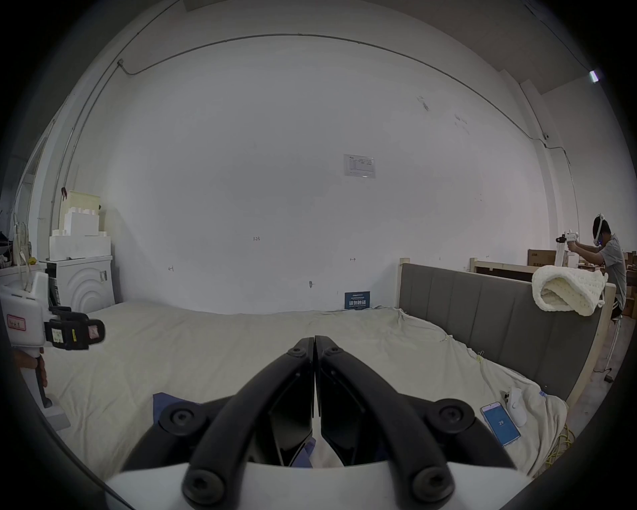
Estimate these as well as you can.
Operator: please estimate depth for the spot at 210,309
(in centimeters) Round it.
Robot: 110 centimetres
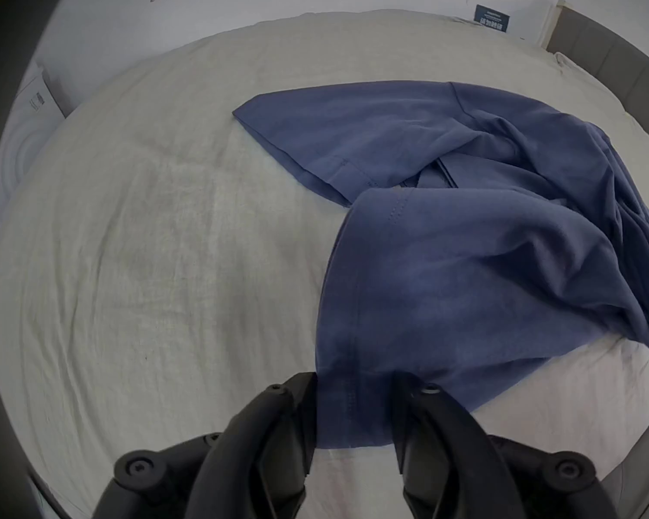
Operator: please estimate depth for the spot at 493,315
(in centimeters) Round it.
Robot: 11 centimetres
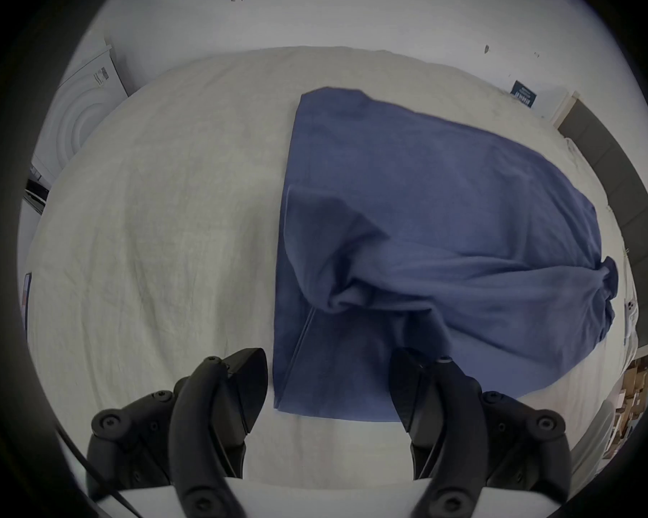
Operator: please estimate depth for the spot at 474,294
(in centimeters) Round it.
Robot: 14 centimetres
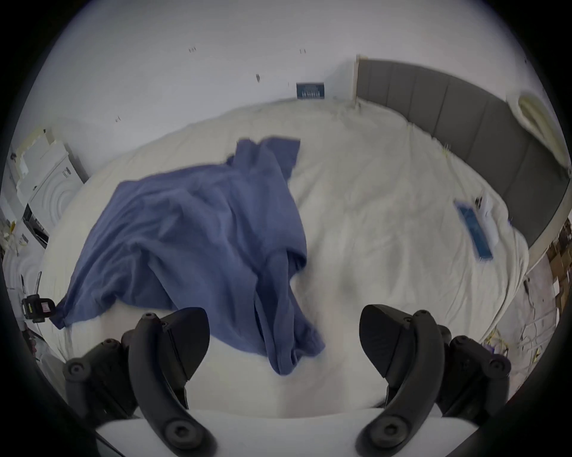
Operator: please estimate depth for the spot at 174,148
(in centimeters) Round it.
Robot: 50 centimetres
